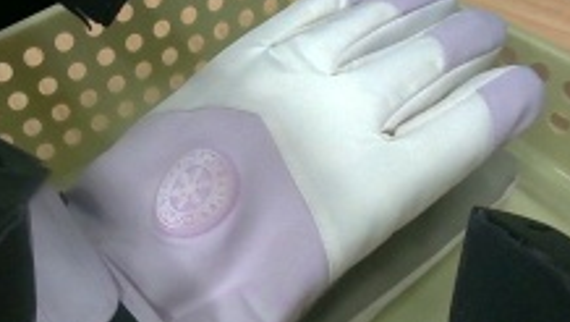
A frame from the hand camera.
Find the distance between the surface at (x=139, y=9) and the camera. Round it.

0.26 m

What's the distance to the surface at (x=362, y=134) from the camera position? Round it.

0.18 m

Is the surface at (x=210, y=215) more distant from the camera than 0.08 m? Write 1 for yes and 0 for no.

1

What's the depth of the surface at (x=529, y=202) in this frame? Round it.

0.25 m

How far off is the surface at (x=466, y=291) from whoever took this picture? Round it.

0.10 m

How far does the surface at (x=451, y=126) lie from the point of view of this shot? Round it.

0.18 m

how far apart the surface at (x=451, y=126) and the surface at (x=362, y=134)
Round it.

0.03 m

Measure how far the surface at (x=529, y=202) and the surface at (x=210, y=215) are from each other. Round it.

0.14 m

